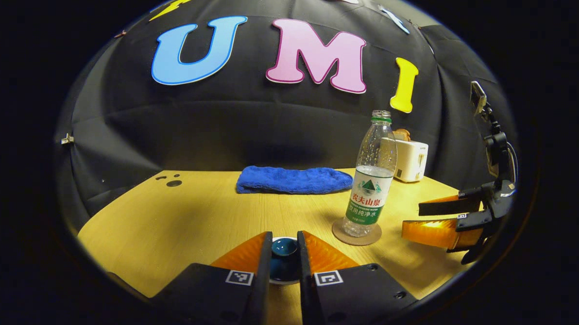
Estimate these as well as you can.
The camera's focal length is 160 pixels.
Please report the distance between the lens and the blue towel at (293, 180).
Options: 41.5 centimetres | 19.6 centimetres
41.5 centimetres
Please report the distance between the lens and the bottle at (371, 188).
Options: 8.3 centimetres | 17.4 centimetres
17.4 centimetres
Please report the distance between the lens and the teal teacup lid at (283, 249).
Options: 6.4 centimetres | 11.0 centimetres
11.0 centimetres
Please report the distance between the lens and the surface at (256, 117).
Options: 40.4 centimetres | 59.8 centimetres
40.4 centimetres
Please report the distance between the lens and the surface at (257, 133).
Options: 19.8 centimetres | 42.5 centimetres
42.5 centimetres
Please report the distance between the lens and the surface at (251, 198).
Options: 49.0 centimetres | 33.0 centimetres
33.0 centimetres
